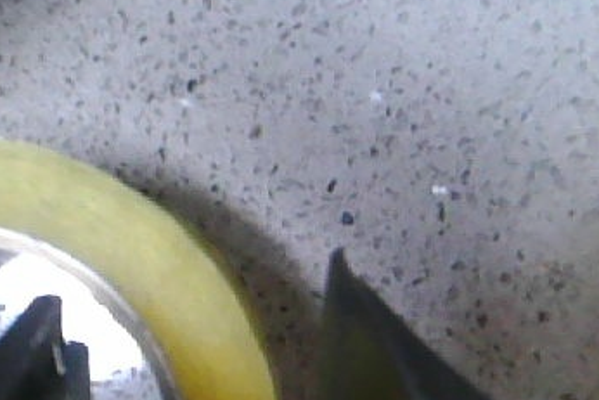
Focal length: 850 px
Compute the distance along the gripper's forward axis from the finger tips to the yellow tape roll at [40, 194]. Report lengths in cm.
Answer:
3.0 cm
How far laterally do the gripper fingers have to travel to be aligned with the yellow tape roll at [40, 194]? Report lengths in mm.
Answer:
left by 27 mm
